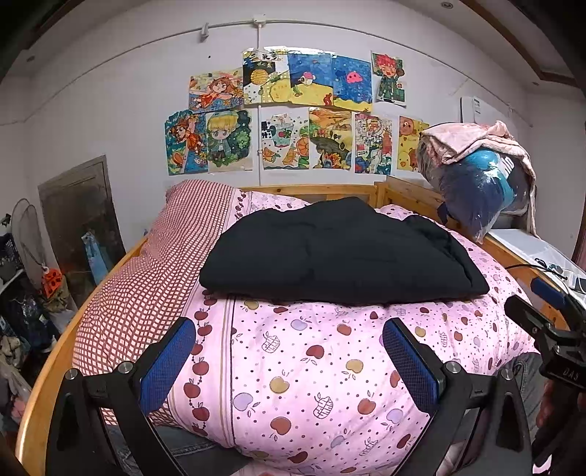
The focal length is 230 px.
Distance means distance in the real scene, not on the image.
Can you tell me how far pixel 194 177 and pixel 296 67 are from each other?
2.857ft

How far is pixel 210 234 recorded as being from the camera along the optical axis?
52.3cm

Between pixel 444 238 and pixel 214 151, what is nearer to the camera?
pixel 444 238

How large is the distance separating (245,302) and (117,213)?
1.466 meters

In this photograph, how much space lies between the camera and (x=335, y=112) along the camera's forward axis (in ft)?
3.577

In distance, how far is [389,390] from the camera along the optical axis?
0.641ft

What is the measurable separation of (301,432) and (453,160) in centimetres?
85.7

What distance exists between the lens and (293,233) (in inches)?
13.06

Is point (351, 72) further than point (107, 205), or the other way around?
point (107, 205)

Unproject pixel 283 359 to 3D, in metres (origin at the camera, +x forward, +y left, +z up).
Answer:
(0.226, 0.006, -0.113)

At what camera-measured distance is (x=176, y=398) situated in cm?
17.7

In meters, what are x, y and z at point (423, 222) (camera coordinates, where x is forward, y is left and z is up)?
(0.490, -0.336, 0.081)

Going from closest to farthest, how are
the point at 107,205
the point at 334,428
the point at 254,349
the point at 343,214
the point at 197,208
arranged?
the point at 334,428, the point at 254,349, the point at 343,214, the point at 197,208, the point at 107,205

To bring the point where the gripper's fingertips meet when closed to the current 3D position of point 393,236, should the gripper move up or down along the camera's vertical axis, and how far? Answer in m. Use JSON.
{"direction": "up", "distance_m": 0.064}

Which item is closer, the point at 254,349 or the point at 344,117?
the point at 254,349

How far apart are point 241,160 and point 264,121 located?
0.847ft

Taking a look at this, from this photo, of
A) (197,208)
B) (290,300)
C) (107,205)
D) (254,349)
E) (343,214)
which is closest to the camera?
(254,349)

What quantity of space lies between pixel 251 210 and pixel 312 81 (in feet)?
3.021

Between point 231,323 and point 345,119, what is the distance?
1279mm

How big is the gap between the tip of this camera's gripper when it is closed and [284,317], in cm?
15.1

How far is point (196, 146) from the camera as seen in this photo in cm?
109.1

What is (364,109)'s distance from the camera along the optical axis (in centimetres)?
108.9

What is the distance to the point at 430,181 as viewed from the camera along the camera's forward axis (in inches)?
33.19

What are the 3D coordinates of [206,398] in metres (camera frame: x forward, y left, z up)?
(0.181, 0.082, -0.143)

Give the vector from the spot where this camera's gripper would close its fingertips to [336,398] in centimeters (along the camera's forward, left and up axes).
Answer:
(6.2, -4.8, -11.1)

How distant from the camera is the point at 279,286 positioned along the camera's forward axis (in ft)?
0.929

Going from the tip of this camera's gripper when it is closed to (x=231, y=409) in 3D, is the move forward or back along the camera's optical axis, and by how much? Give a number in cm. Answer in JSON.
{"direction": "forward", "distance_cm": 4.4}
